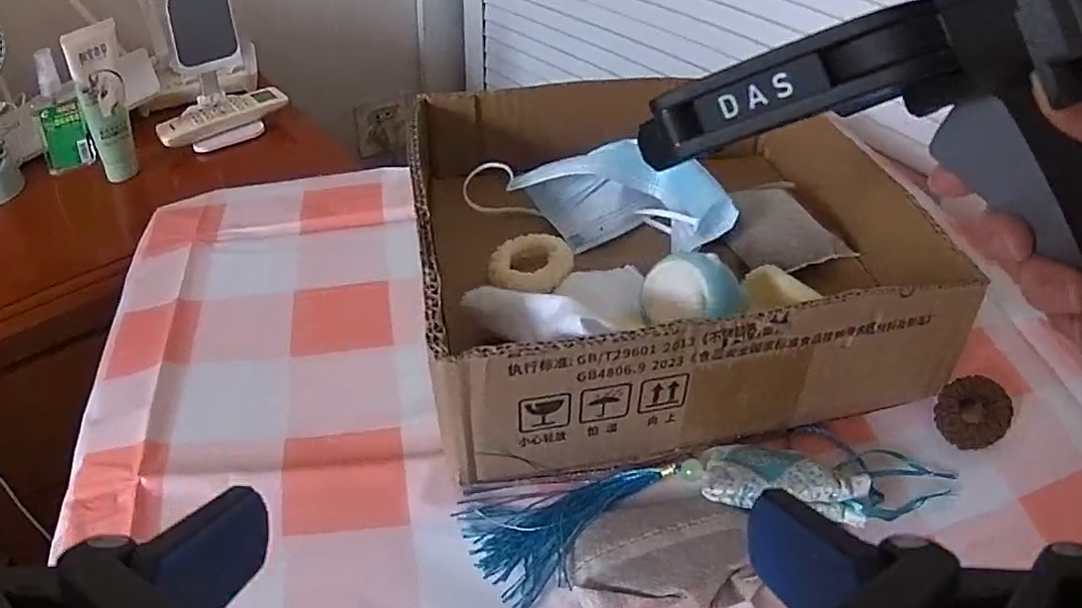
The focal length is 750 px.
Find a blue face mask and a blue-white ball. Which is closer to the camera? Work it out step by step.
Blue face mask: pixel (618, 195), depth: about 42.7 cm
Blue-white ball: pixel (693, 286), depth: about 32.7 cm
Comparison: 32.7 < 42.7
Closer to the camera: blue-white ball
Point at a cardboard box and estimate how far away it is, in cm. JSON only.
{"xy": [719, 387], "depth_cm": 29.9}
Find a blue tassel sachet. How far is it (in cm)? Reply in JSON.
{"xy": [719, 487], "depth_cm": 27.8}
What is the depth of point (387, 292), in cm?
42.4
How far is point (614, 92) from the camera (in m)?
0.475
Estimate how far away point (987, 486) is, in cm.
29.9
